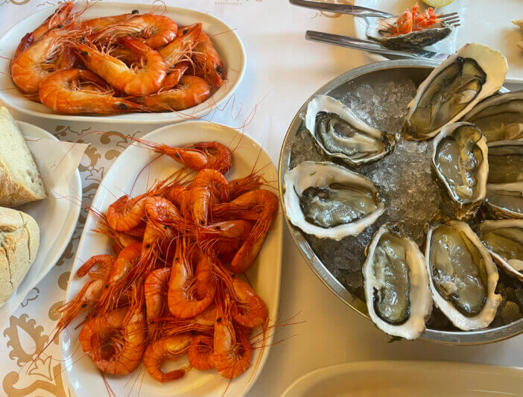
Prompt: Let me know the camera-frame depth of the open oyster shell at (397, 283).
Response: 48.1 centimeters

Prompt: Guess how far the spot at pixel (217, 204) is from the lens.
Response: 58.6 centimeters

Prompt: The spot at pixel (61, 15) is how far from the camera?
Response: 68.7 centimeters

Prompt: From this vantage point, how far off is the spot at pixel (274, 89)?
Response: 66.8 centimeters

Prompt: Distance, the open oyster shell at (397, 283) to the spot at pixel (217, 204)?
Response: 20.7 centimeters

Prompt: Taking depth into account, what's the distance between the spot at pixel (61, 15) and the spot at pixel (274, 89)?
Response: 28.2 centimeters

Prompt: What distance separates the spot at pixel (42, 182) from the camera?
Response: 60.4 centimeters

